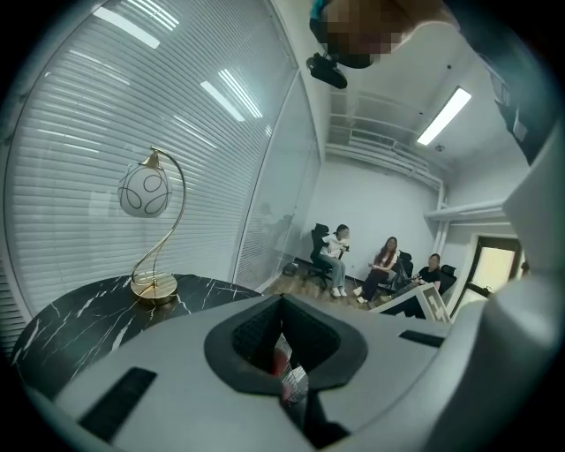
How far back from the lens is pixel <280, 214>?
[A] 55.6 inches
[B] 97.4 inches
A
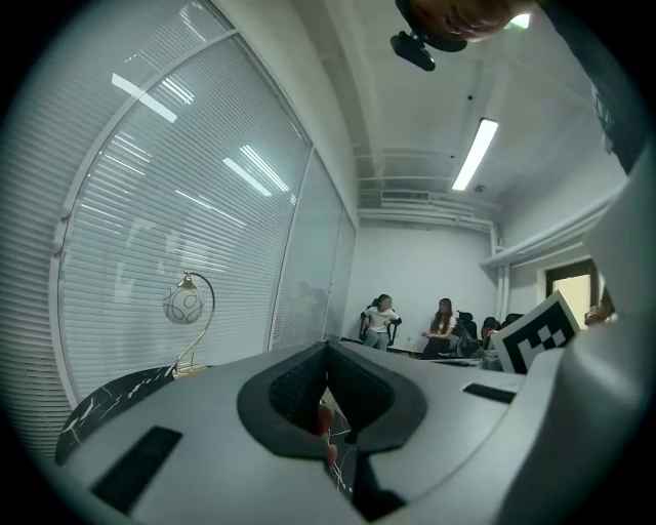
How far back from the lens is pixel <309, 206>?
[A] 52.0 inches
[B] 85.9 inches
A
